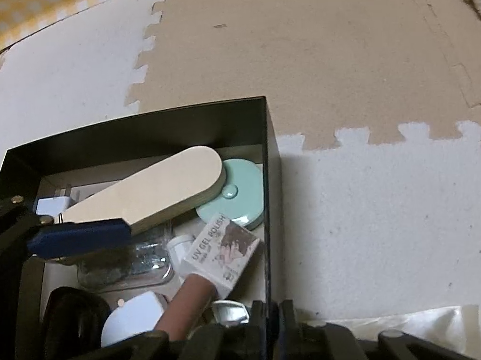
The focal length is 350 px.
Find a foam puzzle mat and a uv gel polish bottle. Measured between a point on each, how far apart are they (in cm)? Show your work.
Foam puzzle mat: at (386, 225), depth: about 21.6 cm
Uv gel polish bottle: at (216, 263), depth: about 18.3 cm
Offset across the image: about 10.3 cm
Depth offset = 21.6 - 18.3 = 3.3 cm
Total distance = sqrt(offset across the image^2 + depth offset^2) = sqrt(10.3^2 + 3.3^2) = 10.8 cm
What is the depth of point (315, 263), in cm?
21.3
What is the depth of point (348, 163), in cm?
23.5
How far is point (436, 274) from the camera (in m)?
0.201
